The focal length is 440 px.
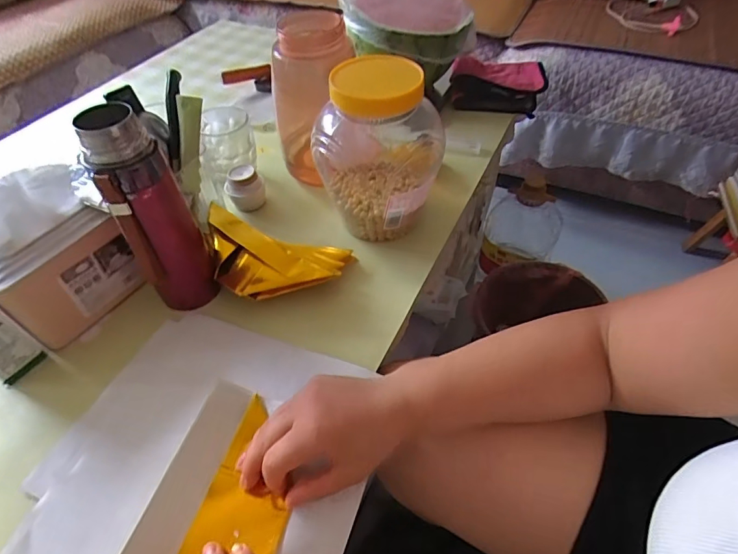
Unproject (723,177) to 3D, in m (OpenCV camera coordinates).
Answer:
(0.830, -0.232, 1.035)

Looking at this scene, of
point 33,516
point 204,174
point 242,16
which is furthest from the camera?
point 242,16

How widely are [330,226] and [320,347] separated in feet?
0.597

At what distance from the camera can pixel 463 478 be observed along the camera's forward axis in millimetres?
407

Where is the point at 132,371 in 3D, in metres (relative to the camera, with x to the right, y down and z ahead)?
(-0.237, 0.094, 0.444)

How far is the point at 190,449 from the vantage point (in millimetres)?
387

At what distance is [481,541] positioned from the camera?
1.415ft

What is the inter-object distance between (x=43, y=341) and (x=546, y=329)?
49.8cm

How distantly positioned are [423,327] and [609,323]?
52.2 centimetres

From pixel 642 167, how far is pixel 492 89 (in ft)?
1.942

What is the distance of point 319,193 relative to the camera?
0.610 meters

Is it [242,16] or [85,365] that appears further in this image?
[242,16]

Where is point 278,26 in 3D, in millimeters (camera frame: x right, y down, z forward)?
(-105, -290, 515)

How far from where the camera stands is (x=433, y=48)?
659 mm

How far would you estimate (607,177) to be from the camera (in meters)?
1.211

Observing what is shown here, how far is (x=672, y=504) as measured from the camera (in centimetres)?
30.8

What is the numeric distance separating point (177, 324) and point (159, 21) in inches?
52.11

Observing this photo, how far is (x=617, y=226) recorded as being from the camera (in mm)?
1266

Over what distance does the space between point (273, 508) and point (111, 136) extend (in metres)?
0.328

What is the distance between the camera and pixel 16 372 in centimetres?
44.3

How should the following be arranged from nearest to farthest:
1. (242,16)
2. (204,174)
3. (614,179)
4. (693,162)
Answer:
(204,174)
(693,162)
(614,179)
(242,16)

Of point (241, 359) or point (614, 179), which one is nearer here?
point (241, 359)

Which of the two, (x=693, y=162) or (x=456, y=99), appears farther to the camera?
(x=693, y=162)
